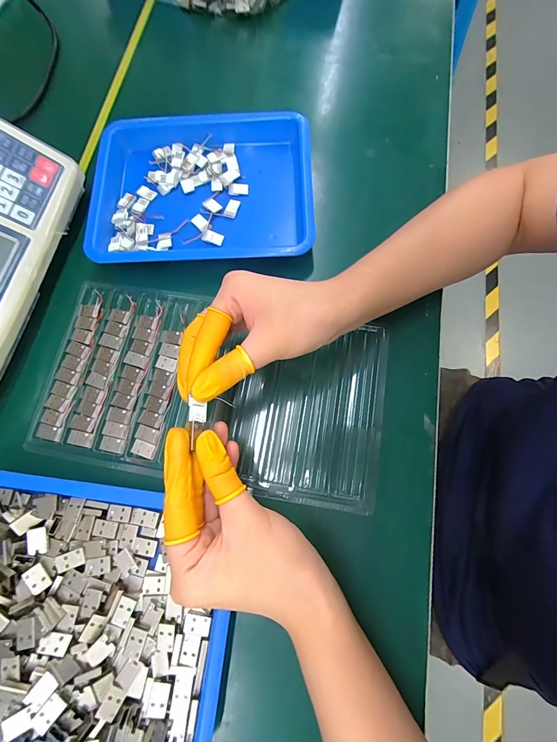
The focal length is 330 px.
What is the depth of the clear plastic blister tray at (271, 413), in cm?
29.1
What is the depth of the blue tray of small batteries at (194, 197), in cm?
33.2
